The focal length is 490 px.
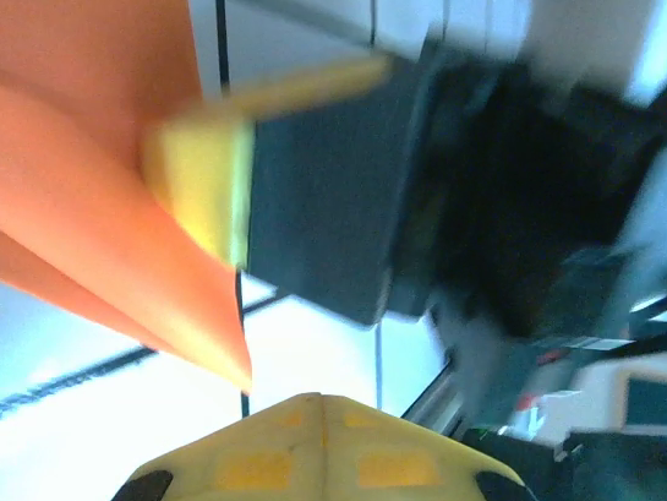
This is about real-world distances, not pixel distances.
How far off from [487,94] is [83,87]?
0.087 m

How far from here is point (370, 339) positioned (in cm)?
23.9

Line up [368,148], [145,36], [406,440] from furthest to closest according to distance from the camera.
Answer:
[145,36], [368,148], [406,440]

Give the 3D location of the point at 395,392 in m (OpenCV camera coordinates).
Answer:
(0.034, 0.079, 0.271)

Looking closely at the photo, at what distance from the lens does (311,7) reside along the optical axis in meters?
0.178

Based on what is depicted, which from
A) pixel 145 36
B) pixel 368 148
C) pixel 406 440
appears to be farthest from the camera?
pixel 145 36

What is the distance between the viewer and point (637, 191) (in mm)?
77

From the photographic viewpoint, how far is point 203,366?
14.3cm

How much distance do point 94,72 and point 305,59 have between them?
88mm

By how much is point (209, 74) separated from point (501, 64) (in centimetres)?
8.2

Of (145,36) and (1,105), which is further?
(145,36)

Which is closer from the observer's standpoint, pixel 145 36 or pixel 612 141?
pixel 612 141

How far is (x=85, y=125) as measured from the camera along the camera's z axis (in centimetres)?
10.6

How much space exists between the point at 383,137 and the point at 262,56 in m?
0.083

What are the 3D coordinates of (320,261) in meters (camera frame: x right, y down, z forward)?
(-0.003, 0.002, 0.107)

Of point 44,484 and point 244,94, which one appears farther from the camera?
point 244,94

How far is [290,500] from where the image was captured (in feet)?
0.192

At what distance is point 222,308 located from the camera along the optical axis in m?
0.146

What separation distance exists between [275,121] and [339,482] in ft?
0.207

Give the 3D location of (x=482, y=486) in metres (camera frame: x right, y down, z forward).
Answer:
(0.019, 0.030, 0.062)

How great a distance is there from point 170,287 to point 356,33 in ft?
0.466

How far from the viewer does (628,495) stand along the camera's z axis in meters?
0.299

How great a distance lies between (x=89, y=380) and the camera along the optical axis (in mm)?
112
